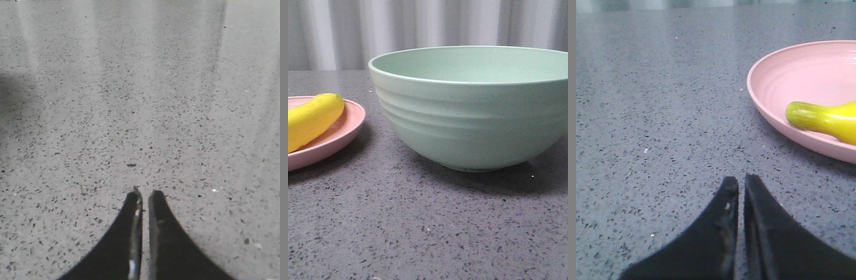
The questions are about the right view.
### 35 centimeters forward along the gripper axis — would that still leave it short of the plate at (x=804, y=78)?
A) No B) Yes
A

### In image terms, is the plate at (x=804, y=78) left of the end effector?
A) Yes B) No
B

